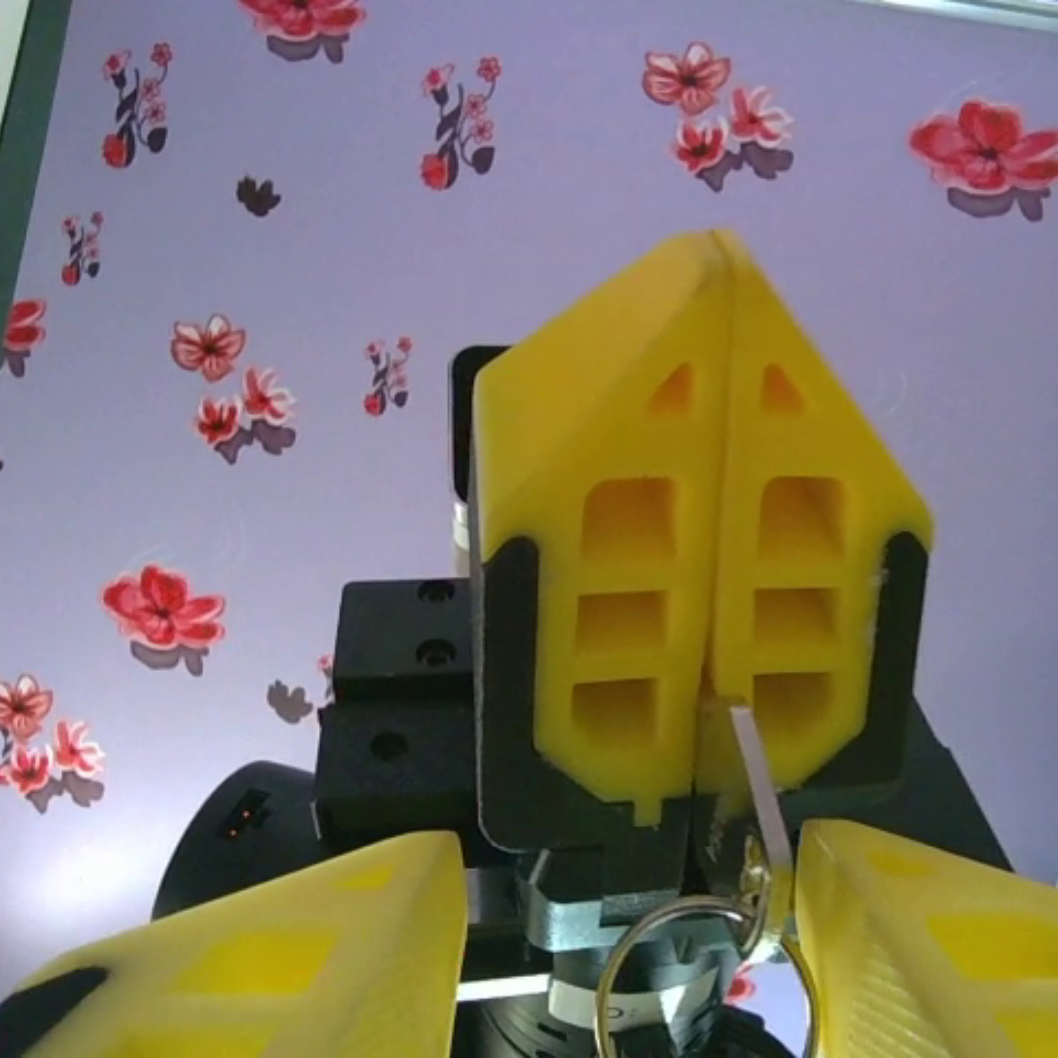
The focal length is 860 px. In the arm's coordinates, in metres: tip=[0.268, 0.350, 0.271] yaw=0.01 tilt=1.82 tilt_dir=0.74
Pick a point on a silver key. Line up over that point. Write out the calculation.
Silver key: pixel (757, 776)
Going straight down, the gripper lands at: (630, 866)
Error right in the image ≈ 0.012 m
Error up in the image ≈ -0.008 m (as if seen from straight overhead; perspective puts the point's pixel above the landing spot)
Image right, in the arm's axes = (cos(yaw), sin(yaw)) = (cos(0.01), sin(0.01)) = (1.000, 0.010)
Image up, in the arm's axes = (-sin(yaw), cos(yaw)) = (-0.010, 1.000)
Move = error right · image right + error up · image up = 0.012 · (1.000, 0.010) + (-0.008) · (-0.010, 1.000) = (0.012, -0.008) m
New position = tip + move = (0.268, 0.350) + (0.012, -0.008) = (0.280, 0.342) m
Length of the move = √(0.012² + (-0.008)²) = 0.014 m
Lined up before moving (within 0.02 m)? 0.014 < 0.02, so yes
